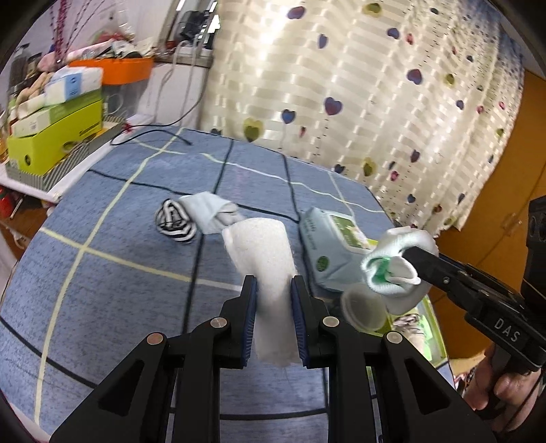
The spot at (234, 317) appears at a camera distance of eighty-four millimetres.
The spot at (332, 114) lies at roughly six hundred twenty-five millimetres from the camera.
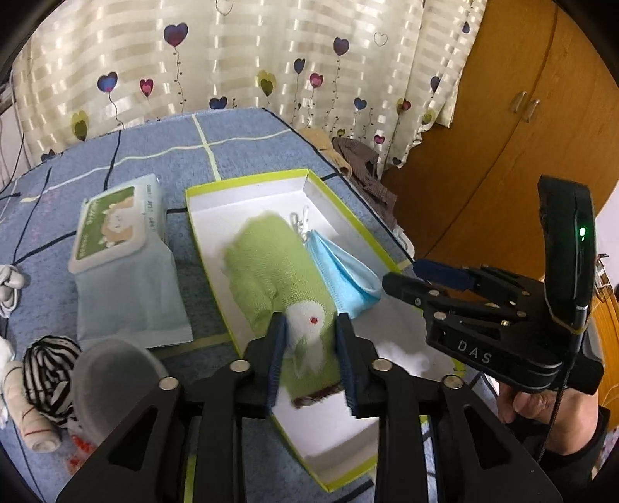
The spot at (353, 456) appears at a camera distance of one hundred thirty millimetres.
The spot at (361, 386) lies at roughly seventy-one millimetres from the camera.
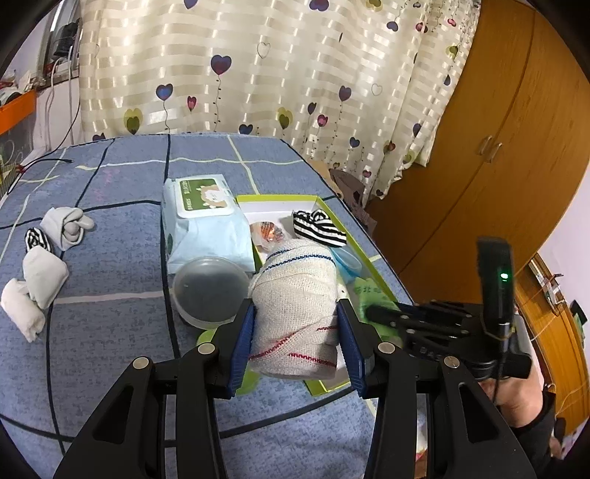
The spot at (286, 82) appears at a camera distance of five hundred seventy-two millimetres.
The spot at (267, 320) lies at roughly one hundred four millimetres from the camera.
